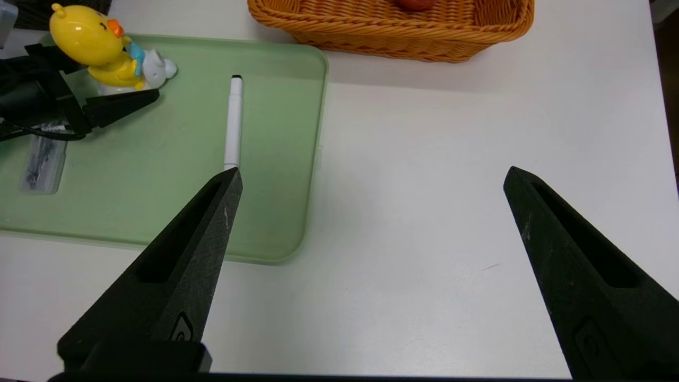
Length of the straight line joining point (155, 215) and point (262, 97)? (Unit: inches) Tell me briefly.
~7.3 inches

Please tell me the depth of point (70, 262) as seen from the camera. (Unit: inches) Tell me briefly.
14.7 inches from the camera.

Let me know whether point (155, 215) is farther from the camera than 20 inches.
no

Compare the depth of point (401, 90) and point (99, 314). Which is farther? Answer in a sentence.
Point (401, 90) is the more distant one.

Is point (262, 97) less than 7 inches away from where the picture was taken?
no

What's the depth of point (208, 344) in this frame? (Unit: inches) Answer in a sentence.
The depth is 13.7 inches.

